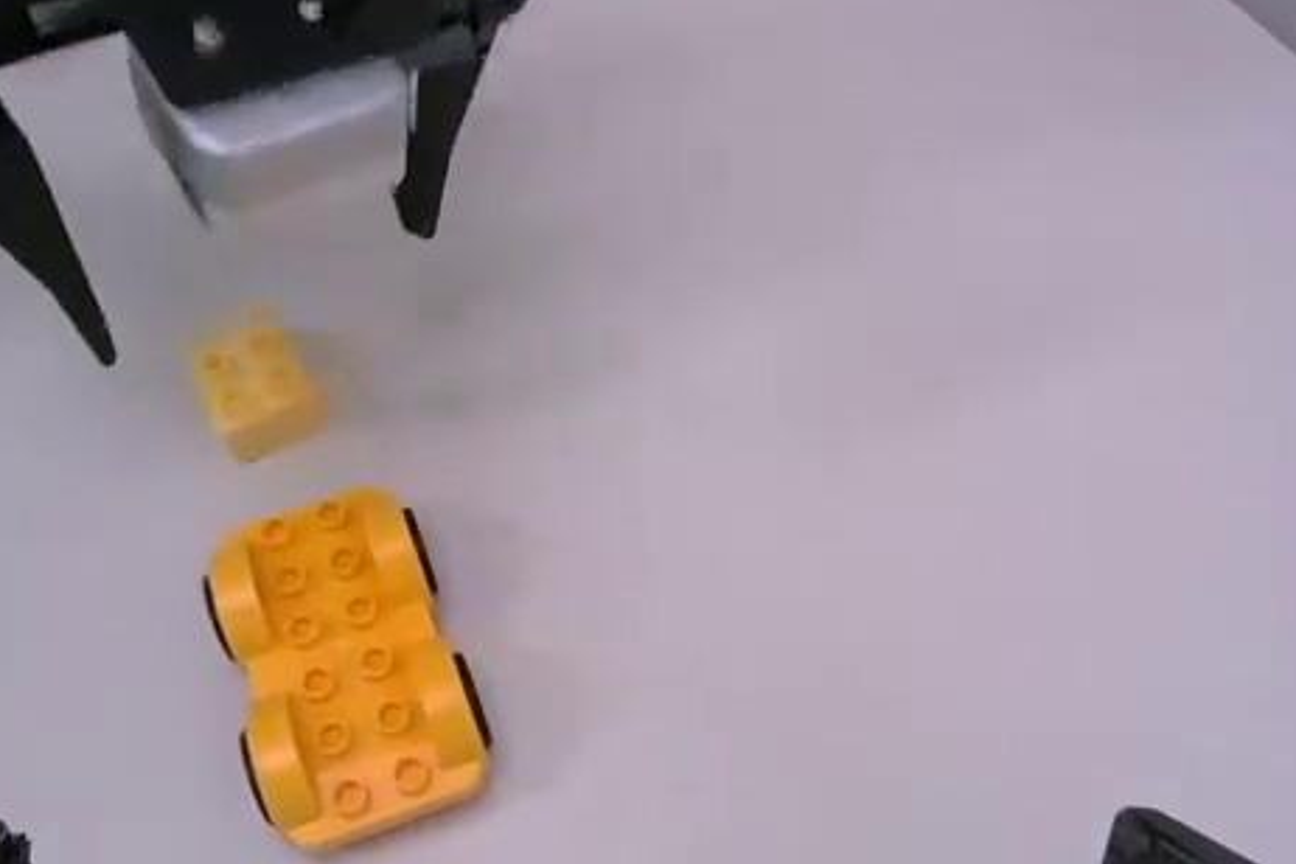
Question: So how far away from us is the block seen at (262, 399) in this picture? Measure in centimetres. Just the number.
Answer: 33.7

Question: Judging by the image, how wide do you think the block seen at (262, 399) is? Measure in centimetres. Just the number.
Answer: 3.1

